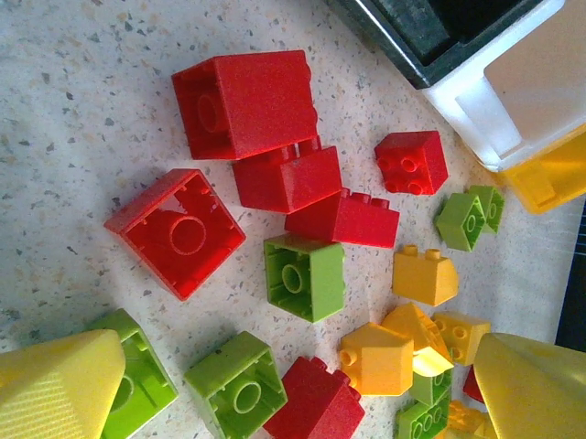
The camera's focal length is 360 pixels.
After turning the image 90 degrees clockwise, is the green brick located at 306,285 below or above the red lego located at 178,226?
below
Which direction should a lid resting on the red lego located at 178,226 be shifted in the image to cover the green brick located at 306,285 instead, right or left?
right
